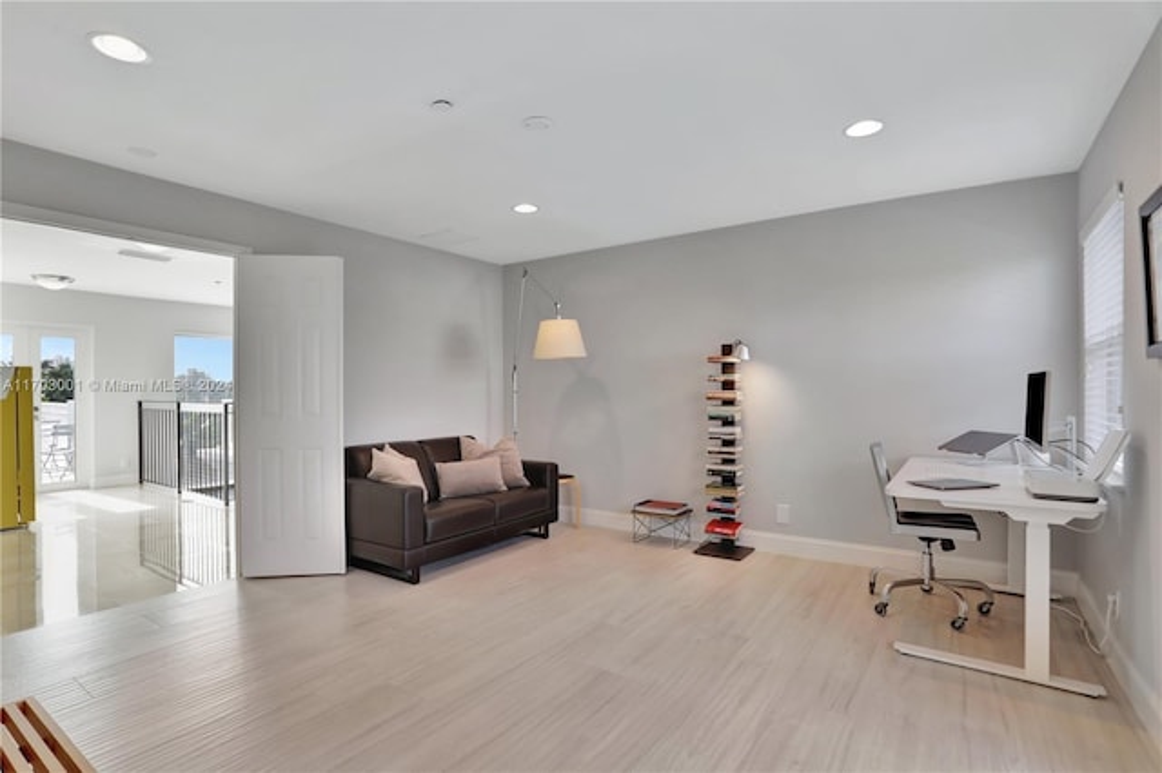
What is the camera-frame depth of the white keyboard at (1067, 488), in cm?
240.8
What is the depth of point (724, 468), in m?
4.531
